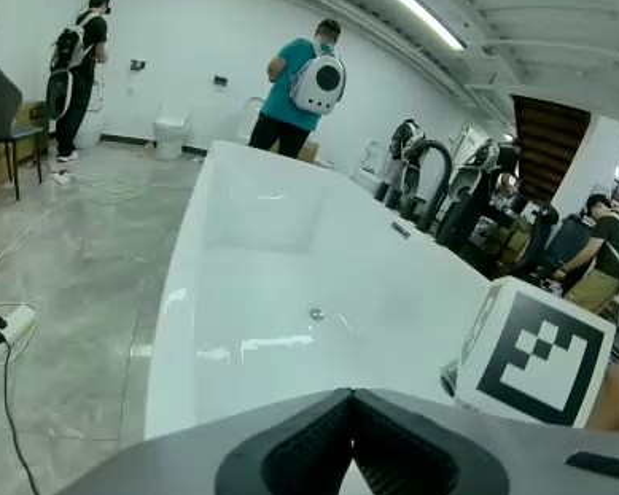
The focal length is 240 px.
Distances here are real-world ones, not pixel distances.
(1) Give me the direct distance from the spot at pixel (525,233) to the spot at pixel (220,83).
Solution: about 437.0 centimetres
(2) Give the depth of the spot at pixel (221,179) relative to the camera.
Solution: about 112.2 centimetres
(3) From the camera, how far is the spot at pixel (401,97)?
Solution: about 350.9 centimetres
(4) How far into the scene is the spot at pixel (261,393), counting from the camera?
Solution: about 55.2 centimetres
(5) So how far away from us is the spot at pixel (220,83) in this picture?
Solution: about 278.1 centimetres
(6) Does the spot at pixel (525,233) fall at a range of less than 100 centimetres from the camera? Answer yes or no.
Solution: no
